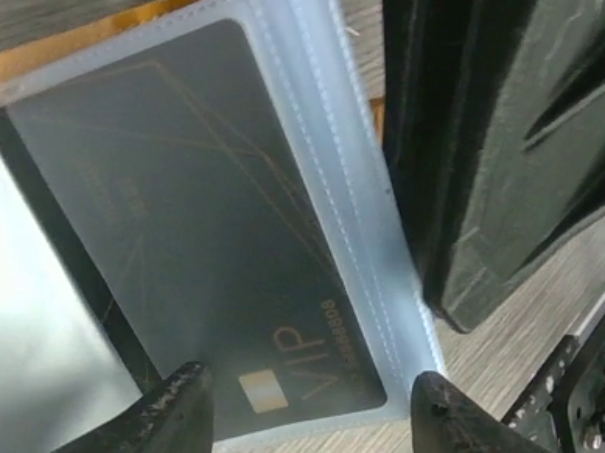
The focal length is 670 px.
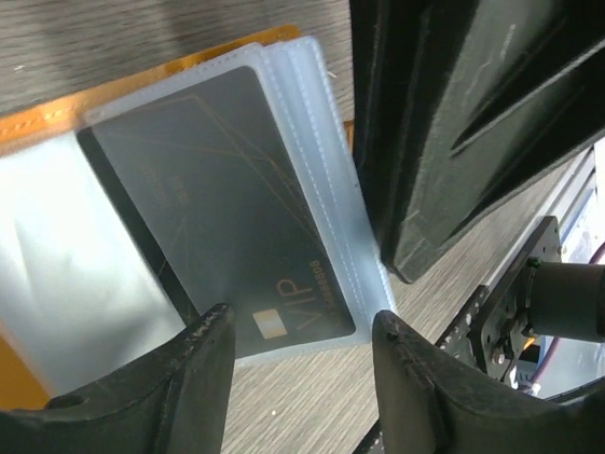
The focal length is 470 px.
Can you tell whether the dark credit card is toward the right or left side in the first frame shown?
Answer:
left
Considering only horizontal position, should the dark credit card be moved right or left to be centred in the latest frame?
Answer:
right
